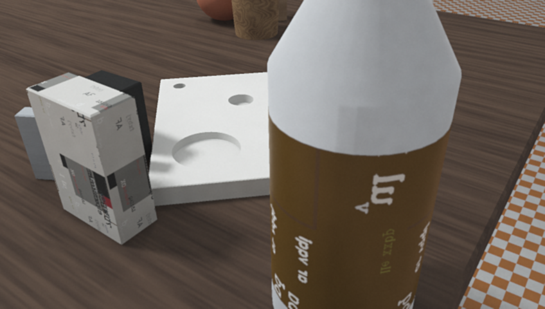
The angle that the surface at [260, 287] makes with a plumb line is 90°.
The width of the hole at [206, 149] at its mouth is 4.5 centimetres.
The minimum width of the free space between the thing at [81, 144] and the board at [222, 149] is 0.6 centimetres.
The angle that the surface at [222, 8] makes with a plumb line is 19°.
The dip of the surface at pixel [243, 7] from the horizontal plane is 87°.
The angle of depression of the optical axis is 33°.
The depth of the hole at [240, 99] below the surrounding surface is 0.7 centimetres.
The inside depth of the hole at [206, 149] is 0.6 centimetres.
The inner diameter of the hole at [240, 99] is 2.0 centimetres.
